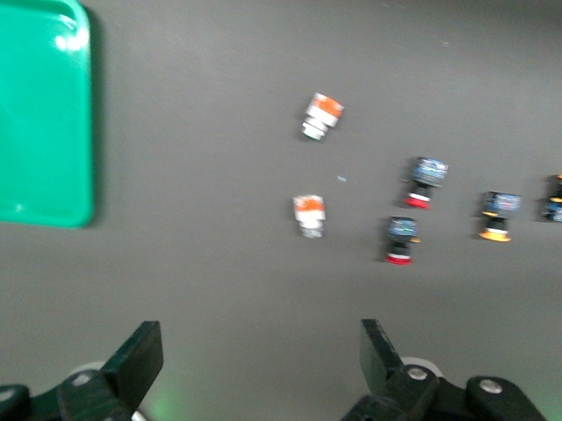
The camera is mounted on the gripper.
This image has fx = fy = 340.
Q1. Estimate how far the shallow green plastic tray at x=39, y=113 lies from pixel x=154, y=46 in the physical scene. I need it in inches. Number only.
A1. 8.0

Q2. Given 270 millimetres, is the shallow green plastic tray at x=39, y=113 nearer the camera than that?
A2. No.

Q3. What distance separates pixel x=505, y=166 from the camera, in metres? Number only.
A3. 0.551

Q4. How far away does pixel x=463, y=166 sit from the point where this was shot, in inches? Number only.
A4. 21.6

